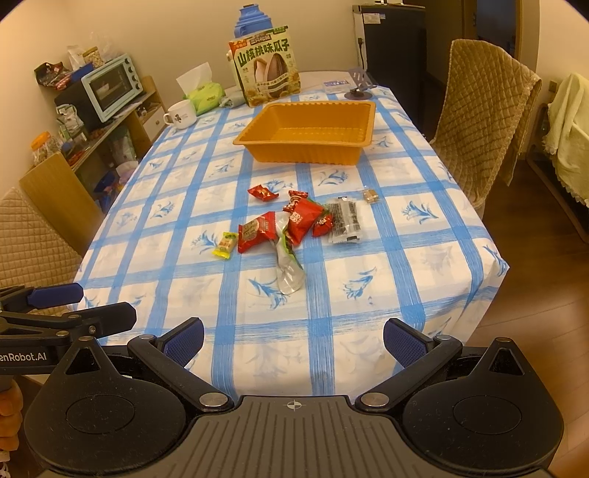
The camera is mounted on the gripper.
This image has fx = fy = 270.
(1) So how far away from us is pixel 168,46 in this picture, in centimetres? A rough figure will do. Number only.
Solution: 113
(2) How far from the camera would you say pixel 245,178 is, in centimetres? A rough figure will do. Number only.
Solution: 54
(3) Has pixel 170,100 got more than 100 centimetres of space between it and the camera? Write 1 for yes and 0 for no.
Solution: 1
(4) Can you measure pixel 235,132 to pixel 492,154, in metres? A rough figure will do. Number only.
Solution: 0.84
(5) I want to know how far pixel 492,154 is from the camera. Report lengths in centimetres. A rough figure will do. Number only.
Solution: 71
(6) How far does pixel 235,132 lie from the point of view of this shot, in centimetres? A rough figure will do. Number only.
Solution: 70
